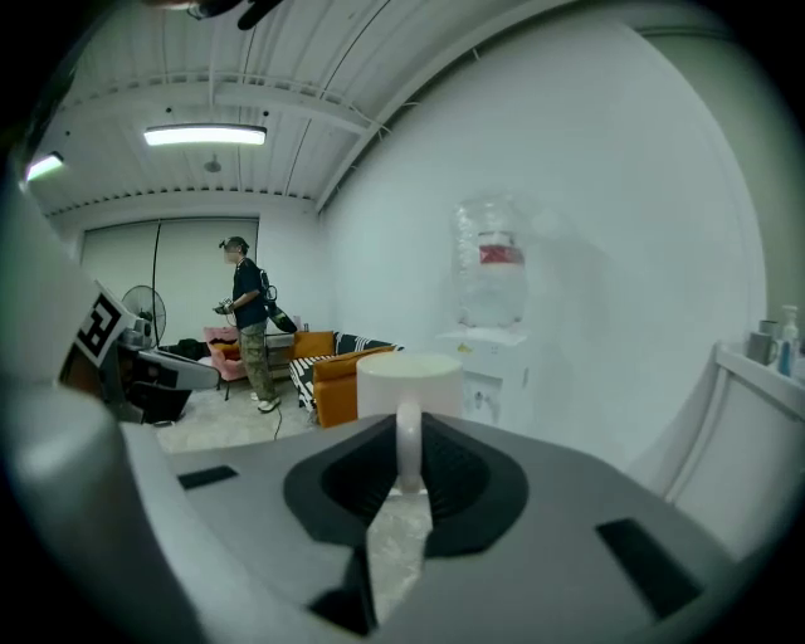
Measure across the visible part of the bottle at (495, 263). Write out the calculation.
Actual size ≈ 22.6 cm
Endpoints: (455, 263), (525, 263)
Size in pixels = 525 - 455 = 70 px
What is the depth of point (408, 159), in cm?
120.5
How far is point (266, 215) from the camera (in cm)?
241.0
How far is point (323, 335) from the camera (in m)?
2.45
